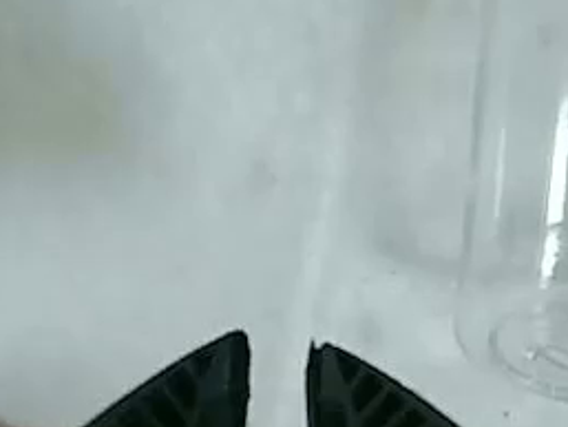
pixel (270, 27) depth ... 15cm
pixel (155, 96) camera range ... 16cm
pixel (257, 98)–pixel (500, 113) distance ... 4cm
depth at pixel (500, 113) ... 16cm
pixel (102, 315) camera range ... 17cm
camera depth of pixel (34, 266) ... 16cm
